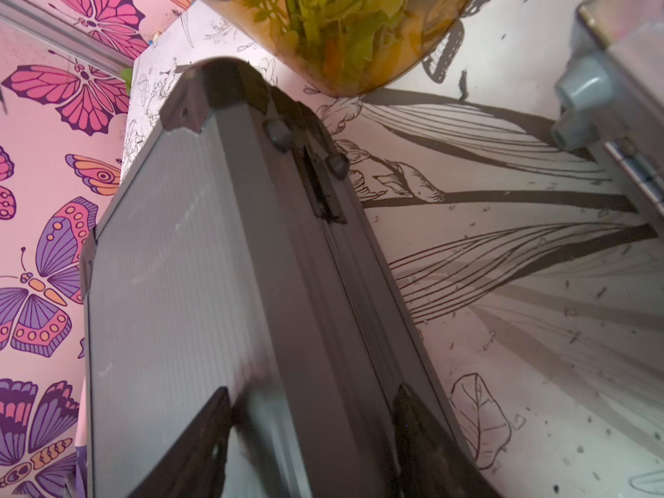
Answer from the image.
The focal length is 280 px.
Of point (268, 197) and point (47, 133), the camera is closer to point (268, 197).
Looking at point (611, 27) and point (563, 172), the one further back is point (563, 172).
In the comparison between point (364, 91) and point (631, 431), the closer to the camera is point (631, 431).
